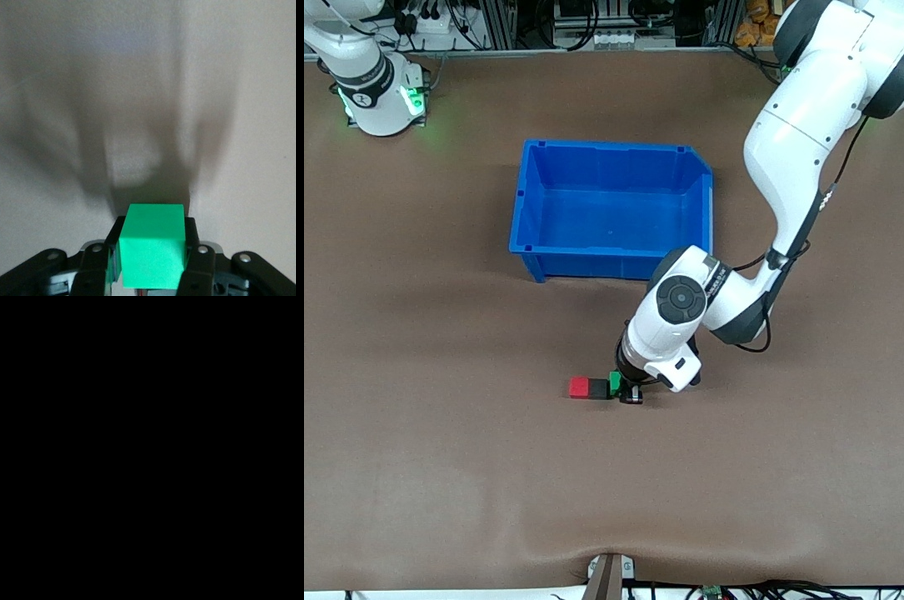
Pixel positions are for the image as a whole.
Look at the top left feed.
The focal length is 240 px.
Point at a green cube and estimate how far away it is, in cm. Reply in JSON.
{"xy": [152, 247], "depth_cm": 12.7}
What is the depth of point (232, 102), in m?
0.14
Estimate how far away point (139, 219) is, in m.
0.14
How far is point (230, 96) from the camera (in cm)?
13.8
